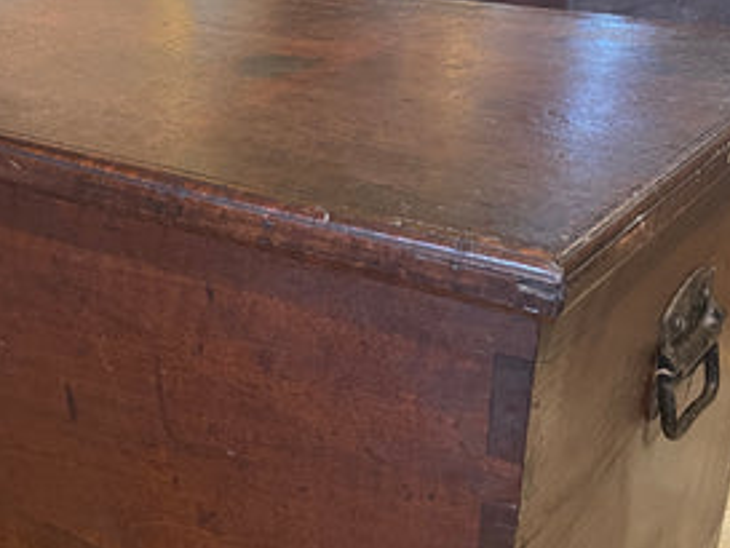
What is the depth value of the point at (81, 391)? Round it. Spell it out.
one hundred thirty-two centimetres
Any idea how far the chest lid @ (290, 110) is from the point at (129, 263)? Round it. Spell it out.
eighteen centimetres
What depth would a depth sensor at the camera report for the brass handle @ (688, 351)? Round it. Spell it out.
one hundred thirty-two centimetres
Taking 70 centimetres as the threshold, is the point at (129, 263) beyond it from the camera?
yes
